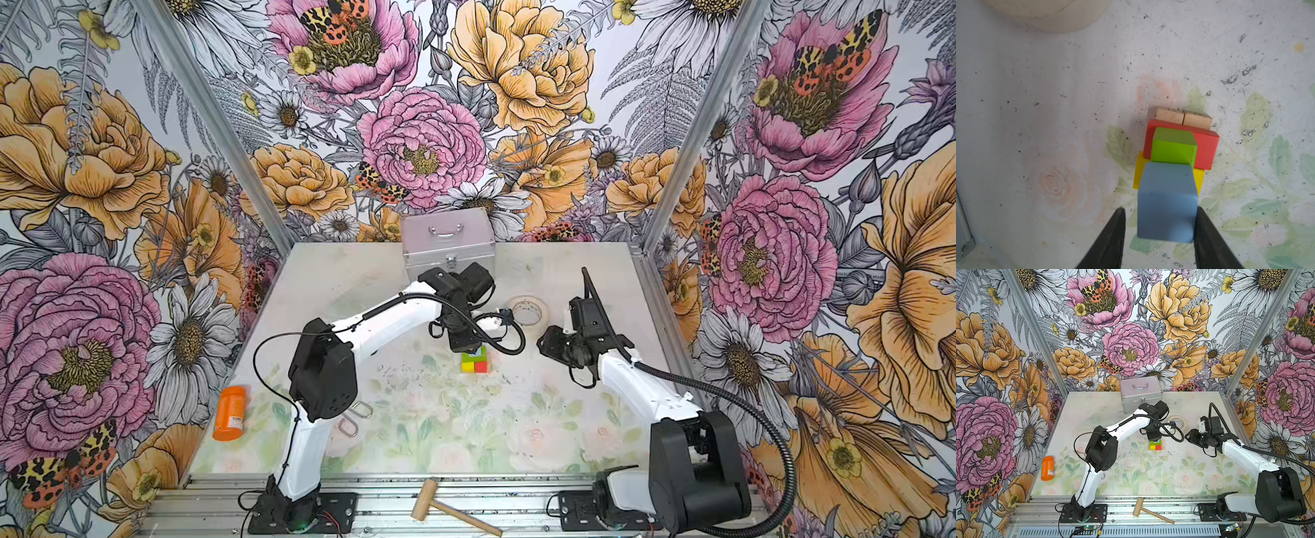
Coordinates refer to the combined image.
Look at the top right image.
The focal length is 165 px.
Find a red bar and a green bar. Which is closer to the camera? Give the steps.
Red bar: pixel (1207, 148), depth ~ 13.7 cm
Green bar: pixel (1173, 148), depth ~ 10.8 cm
Comparison: 10.8 < 13.7
Answer: green bar
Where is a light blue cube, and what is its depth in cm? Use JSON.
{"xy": [1167, 224], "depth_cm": 8.5}
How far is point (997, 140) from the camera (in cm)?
18.3
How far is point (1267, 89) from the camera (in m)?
0.151
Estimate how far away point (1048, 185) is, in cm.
19.2
